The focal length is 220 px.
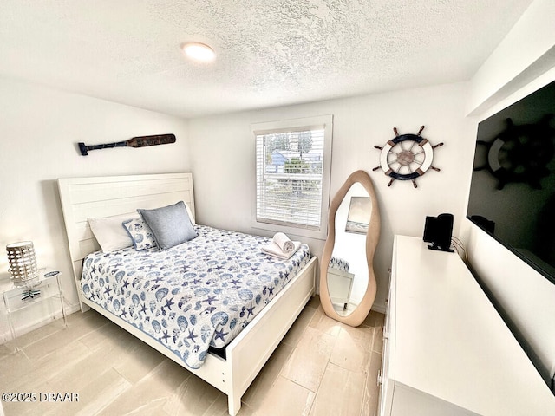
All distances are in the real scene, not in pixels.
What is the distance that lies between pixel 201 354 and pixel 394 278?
126 cm

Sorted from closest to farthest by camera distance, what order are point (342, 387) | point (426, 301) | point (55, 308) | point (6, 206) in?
point (426, 301)
point (342, 387)
point (6, 206)
point (55, 308)

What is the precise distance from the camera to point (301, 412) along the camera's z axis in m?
1.38

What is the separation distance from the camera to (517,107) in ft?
3.23

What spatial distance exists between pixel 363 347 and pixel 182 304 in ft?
5.12

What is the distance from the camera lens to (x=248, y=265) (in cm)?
203

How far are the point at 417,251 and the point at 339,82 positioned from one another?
155cm

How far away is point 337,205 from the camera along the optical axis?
234cm

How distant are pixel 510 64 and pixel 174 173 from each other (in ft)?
11.2

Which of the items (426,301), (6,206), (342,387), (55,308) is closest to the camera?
(426,301)

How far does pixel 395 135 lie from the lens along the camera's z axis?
2096 mm

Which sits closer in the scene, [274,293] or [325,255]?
[274,293]

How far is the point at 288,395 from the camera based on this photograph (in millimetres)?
1484

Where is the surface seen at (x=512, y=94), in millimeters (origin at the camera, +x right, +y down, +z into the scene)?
(1356, -652, 1252)

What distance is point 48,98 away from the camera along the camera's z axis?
2.05m

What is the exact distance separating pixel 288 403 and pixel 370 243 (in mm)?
1455

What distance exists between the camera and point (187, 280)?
1.74 m

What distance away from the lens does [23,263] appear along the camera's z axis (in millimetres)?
1838

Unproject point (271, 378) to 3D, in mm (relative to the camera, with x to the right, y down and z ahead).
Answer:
(-42, 1264, 1613)

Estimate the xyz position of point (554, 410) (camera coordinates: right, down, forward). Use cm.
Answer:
(74, 54, 58)

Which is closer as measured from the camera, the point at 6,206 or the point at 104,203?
the point at 6,206

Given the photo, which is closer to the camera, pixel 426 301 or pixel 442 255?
pixel 426 301

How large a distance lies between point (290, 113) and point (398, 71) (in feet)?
3.89
